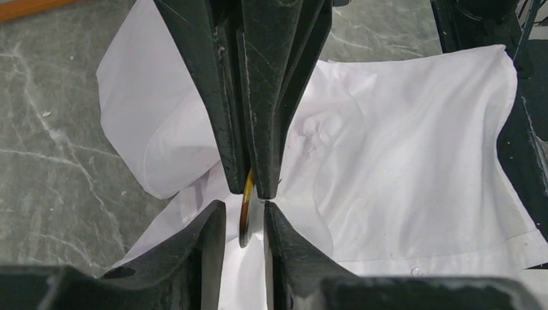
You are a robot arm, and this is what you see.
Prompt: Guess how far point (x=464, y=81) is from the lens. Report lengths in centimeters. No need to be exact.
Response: 36

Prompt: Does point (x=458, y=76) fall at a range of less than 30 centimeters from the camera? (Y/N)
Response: N

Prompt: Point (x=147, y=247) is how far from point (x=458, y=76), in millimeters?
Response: 352

